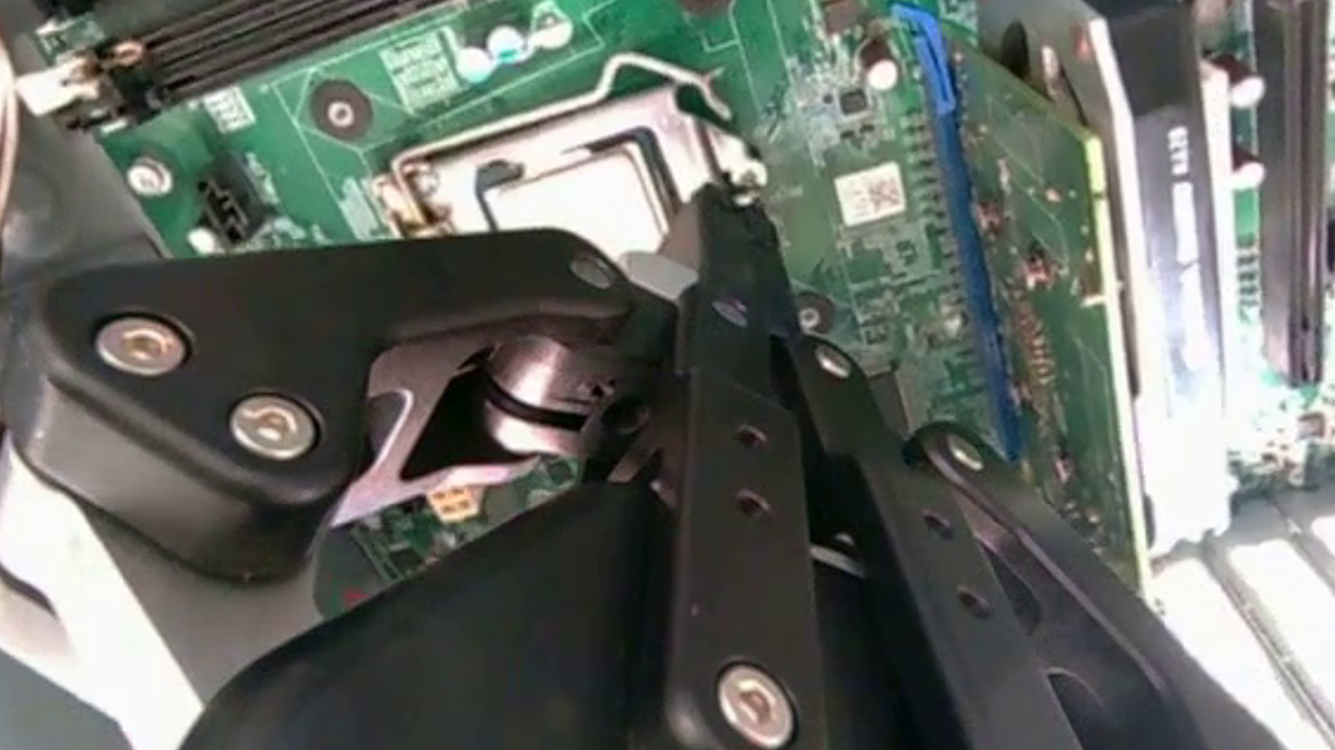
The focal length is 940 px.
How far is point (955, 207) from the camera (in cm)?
18.7
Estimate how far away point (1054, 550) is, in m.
0.11
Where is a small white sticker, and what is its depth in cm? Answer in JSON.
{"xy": [872, 195], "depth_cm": 19.3}
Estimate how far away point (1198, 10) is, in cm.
17.0
